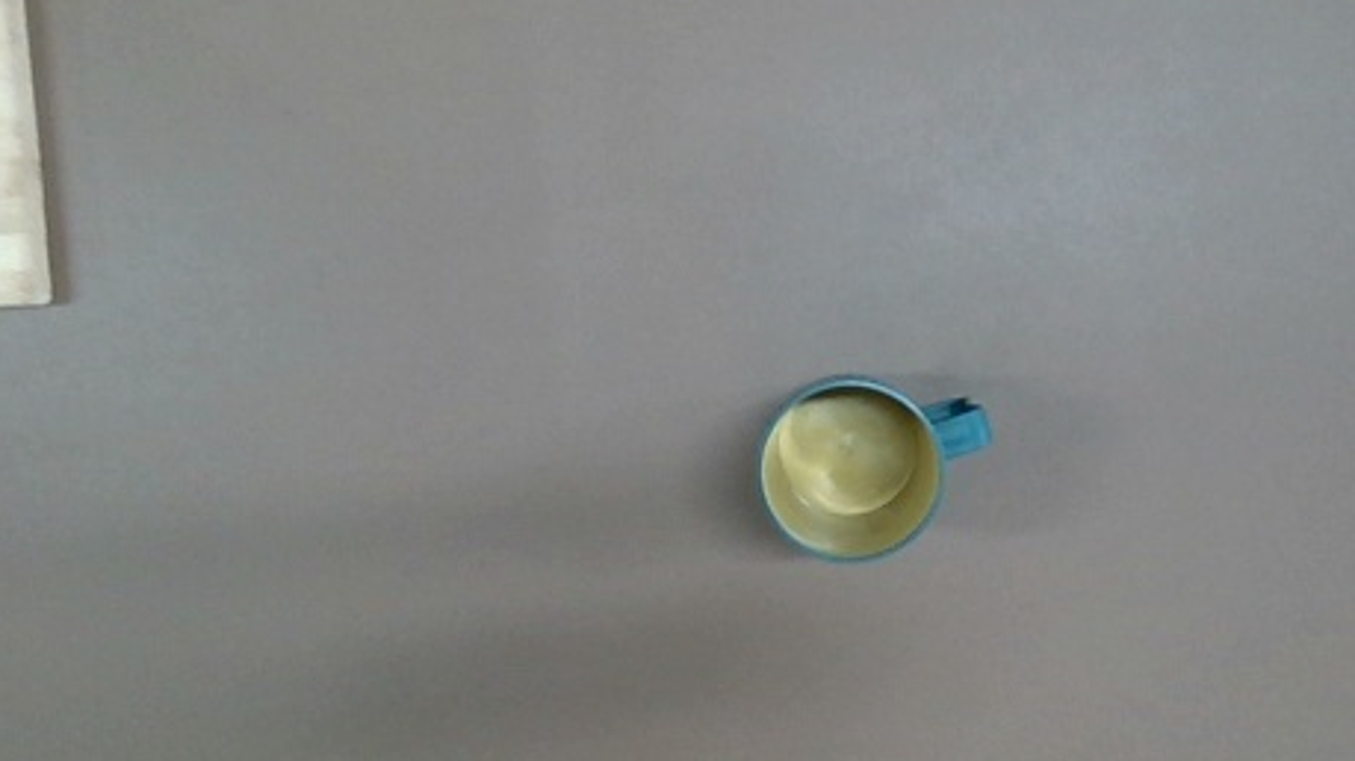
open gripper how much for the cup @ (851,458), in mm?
91 mm
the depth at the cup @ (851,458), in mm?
588 mm
